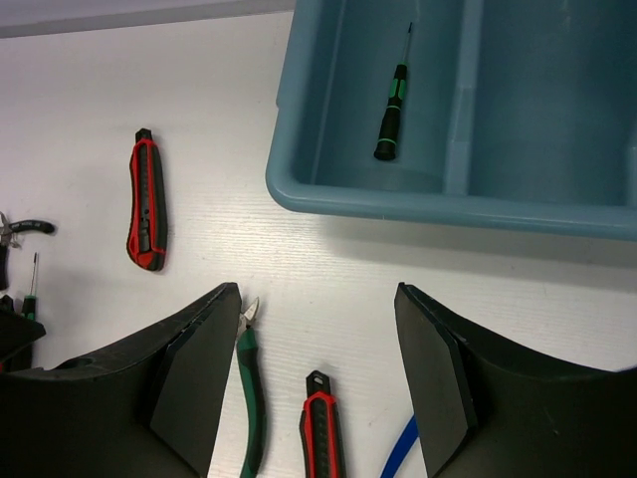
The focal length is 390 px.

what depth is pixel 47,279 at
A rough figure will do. Roughly 17 inches.
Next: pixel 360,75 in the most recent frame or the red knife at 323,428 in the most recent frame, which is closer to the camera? The red knife at 323,428 in the most recent frame.
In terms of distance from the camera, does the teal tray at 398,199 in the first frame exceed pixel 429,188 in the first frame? No.
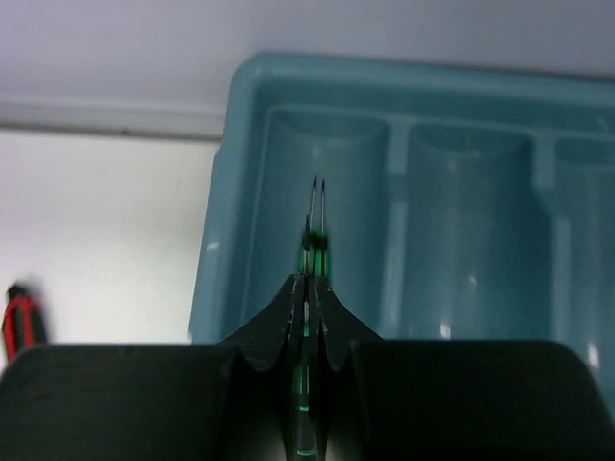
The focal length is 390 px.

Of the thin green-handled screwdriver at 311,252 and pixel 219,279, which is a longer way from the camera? The thin green-handled screwdriver at 311,252.
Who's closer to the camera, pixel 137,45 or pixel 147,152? Pixel 137,45.
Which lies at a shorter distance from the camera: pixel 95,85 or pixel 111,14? Pixel 111,14.
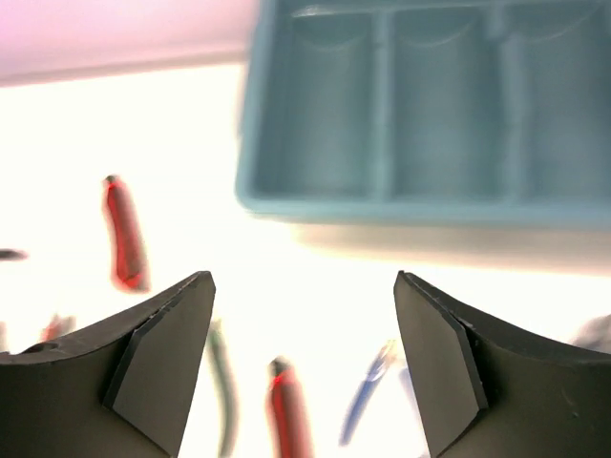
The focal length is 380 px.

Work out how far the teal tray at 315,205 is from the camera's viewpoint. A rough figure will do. Roughly 12 inches.
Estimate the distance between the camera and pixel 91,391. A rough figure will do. Roughly 3 inches.
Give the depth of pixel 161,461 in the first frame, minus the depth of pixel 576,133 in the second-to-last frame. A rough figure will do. -10 inches.
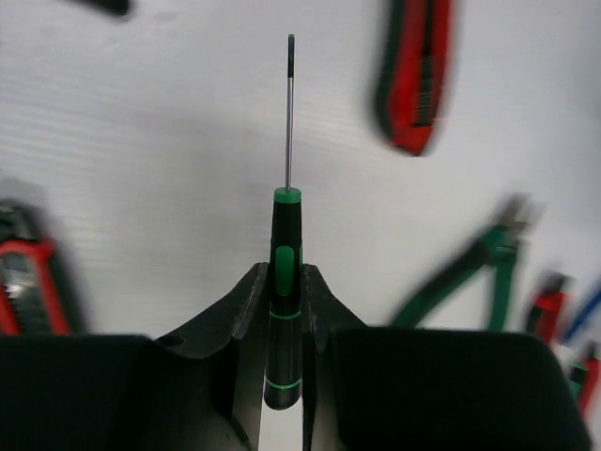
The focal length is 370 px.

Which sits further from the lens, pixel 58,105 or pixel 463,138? Pixel 463,138.
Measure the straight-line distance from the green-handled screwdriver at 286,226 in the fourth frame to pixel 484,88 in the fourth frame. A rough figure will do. Roughly 6 inches.
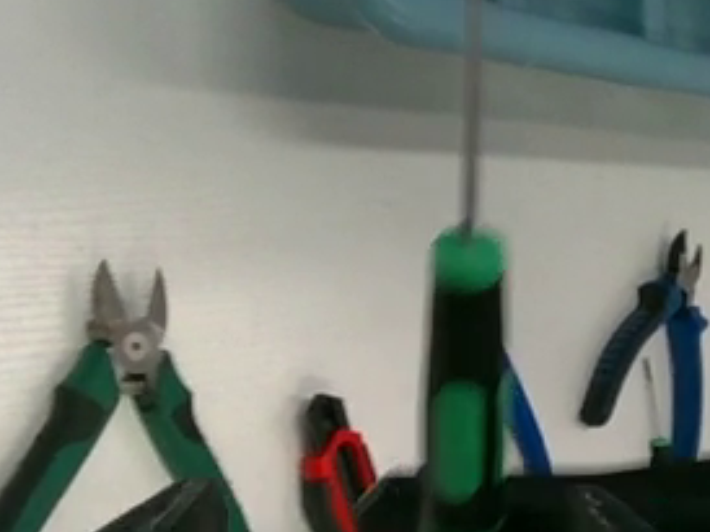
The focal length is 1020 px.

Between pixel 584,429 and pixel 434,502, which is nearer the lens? Pixel 434,502.
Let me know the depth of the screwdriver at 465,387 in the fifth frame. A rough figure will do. Roughly 6 inches.
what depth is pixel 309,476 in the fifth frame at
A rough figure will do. Roughly 15 inches.
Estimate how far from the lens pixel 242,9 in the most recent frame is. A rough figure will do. Roughly 16 inches.
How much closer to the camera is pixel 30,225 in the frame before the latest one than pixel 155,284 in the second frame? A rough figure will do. 8 inches.
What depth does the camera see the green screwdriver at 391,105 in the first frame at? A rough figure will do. Roughly 14 inches.
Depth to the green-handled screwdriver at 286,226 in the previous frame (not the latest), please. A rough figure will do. Roughly 5 inches.
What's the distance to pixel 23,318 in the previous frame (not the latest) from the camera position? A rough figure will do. Roughly 6 inches.
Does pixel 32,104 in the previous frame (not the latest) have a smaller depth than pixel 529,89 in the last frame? Yes.
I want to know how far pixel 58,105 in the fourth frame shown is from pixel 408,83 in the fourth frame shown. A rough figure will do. Roughly 6 inches.
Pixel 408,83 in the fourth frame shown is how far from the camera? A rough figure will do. Roughly 7 inches.
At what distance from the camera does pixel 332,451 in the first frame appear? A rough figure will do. Roughly 12 inches.
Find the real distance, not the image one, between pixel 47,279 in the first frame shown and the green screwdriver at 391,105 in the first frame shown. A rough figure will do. Roughly 16 inches.
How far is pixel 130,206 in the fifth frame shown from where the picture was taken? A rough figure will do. Roughly 14 inches.
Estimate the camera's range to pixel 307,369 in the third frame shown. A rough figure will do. Roughly 14 inches.
